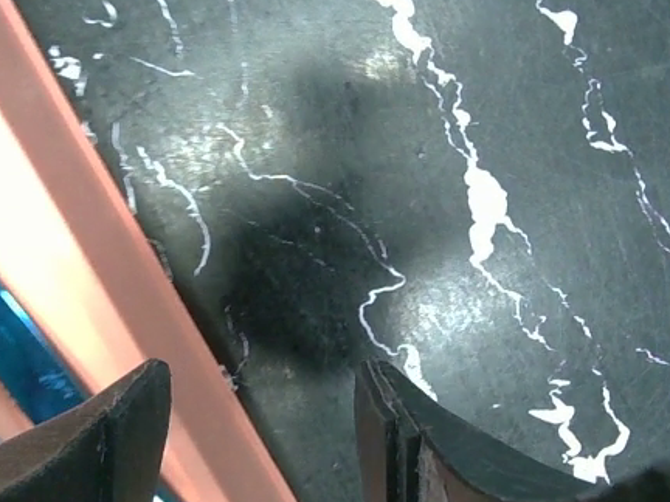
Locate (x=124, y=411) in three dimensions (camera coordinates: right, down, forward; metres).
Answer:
(-0.037, 0.028, 0.102)

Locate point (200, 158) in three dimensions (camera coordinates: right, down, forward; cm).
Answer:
(-3.9, -2.6, 17.6)

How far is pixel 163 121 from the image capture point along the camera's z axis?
0.568ft

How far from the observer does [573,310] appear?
0.187m

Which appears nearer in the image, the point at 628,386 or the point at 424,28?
the point at 424,28

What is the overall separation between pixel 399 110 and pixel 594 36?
55mm

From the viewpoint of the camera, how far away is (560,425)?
0.640 ft

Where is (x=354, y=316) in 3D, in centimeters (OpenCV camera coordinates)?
(0.6, 2.0, 18.6)

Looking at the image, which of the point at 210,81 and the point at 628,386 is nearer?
the point at 210,81

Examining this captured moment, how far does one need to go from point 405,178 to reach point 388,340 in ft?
0.161

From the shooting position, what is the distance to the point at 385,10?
0.169m

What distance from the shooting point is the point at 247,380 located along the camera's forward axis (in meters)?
0.190

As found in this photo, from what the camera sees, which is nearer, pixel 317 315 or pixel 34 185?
pixel 34 185

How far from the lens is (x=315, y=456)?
0.643 ft

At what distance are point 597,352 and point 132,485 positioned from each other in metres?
0.145

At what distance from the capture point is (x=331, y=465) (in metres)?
0.197

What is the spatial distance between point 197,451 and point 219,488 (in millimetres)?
14

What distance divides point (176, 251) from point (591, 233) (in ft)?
0.401

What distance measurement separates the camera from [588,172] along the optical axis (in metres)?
0.179

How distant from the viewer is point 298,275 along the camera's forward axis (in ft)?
0.601

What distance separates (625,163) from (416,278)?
66mm
